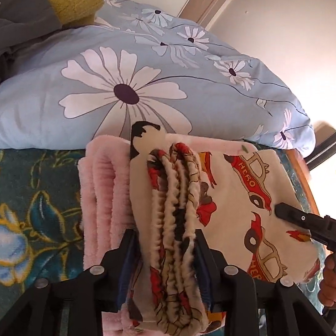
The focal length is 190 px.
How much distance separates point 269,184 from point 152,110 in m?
0.182

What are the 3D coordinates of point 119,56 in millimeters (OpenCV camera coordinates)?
(-80, -193, 278)

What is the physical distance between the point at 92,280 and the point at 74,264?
119mm

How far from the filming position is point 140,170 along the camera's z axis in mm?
119

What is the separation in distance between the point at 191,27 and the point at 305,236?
2.639 ft

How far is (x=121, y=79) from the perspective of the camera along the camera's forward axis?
10.13 inches

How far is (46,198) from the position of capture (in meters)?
0.173

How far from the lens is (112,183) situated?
0.135 metres

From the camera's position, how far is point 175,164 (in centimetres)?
11.9

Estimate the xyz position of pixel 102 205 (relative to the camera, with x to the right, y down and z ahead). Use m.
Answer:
(-0.046, 0.026, 0.127)

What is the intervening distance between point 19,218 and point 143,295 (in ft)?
0.504

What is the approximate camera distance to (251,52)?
172.2cm

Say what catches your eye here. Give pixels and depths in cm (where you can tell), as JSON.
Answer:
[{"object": "cream garment", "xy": [250, 189], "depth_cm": 19.9}, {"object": "folded pink garment", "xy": [101, 198], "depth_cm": 12.9}, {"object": "yellow knit", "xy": [74, 4]}, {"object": "light blue daisy duvet", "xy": [126, 90], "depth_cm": 24.9}]

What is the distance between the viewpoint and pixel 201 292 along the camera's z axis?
0.238 ft

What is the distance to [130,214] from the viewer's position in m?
0.115

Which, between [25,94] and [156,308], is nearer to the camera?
[156,308]

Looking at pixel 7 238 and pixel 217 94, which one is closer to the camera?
pixel 7 238

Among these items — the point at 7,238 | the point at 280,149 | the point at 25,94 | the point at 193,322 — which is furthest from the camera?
the point at 280,149
